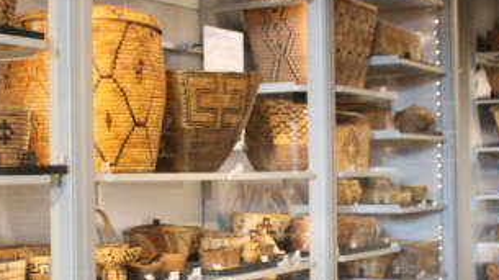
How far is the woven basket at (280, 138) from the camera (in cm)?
407.4
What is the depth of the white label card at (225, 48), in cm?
398.1
